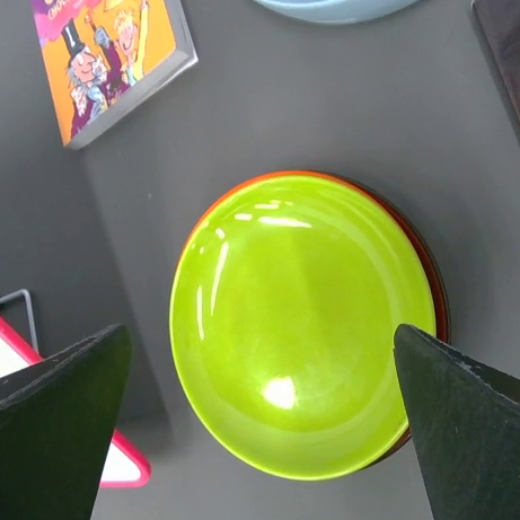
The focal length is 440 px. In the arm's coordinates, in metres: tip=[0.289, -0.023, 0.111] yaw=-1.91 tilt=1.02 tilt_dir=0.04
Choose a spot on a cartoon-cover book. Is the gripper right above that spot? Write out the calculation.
Cartoon-cover book: at (111, 51)
Where the gripper would land: (348, 322)
Error right in the picture ≈ -0.168 m
Error up in the picture ≈ 0.181 m
Picture right, in the arm's axes = (cos(yaw), sin(yaw)) = (cos(-1.91), sin(-1.91)) = (-0.333, -0.943)
Picture up, in the arm's axes = (-sin(yaw), cos(yaw)) = (0.943, -0.333)
Move = error right × picture right + error up × picture up = -0.168 × (-0.333, -0.943) + 0.181 × (0.943, -0.333) = (0.227, 0.098) m
Goal = tip + move = (0.289, -0.023) + (0.227, 0.098) = (0.516, 0.075) m
Length of the move = √(0.227² + 0.098²) = 0.247 m
Lined up (within 0.02 m)? 0.247 ≥ 0.02, so no
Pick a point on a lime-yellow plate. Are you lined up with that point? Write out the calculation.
Lime-yellow plate: at (299, 276)
Where the gripper would land: (348, 322)
Error right in the picture ≈ -0.026 m
Error up in the picture ≈ 0.023 m
Picture right, in the arm's axes = (cos(yaw), sin(yaw)) = (cos(-1.91), sin(-1.91)) = (-0.333, -0.943)
Picture up, in the arm's axes = (-sin(yaw), cos(yaw)) = (0.943, -0.333)
Move = error right × picture right + error up × picture up = -0.026 × (-0.333, -0.943) + 0.023 × (0.943, -0.333) = (0.030, 0.017) m
Goal = tip + move = (0.289, -0.023) + (0.030, 0.017) = (0.319, -0.006) m
Length of the move = √(0.030² + 0.017²) = 0.034 m
Lined up (within 0.02 m)? 0.034 ≥ 0.02, so no
